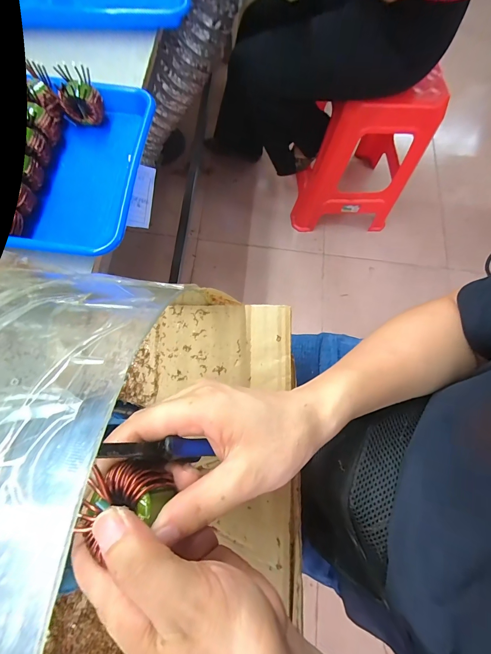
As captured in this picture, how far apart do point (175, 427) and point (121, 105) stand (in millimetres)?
453

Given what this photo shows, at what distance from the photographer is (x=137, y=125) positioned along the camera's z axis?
0.398m

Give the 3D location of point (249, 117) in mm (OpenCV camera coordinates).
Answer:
(14, -698, 994)

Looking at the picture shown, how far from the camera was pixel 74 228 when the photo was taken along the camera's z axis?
372 mm

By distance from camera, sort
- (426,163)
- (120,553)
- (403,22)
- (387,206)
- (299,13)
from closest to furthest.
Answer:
(120,553) → (403,22) → (299,13) → (387,206) → (426,163)

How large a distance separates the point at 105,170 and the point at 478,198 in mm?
1504

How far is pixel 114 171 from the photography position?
0.395m

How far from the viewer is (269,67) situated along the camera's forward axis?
2.601 feet

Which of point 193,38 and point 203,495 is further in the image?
point 193,38

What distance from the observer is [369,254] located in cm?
116.5

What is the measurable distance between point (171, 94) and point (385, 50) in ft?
1.889

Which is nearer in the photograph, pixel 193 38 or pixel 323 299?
pixel 193 38

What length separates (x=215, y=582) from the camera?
5.66 inches

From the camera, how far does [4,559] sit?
0.238 feet

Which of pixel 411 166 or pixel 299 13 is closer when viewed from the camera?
pixel 299 13

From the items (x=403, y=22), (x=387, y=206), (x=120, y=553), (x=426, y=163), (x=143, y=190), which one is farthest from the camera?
(x=426, y=163)

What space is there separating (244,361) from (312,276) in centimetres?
91.4

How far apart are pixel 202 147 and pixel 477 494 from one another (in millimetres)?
1433

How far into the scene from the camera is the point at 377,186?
1398 mm

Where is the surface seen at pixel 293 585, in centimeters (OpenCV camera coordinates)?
(4.0, 21.4, 24.6)

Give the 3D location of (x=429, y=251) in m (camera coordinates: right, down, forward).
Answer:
(0.724, -0.297, 1.174)

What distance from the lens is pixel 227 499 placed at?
165 millimetres

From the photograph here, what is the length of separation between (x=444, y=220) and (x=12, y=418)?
58.66 inches
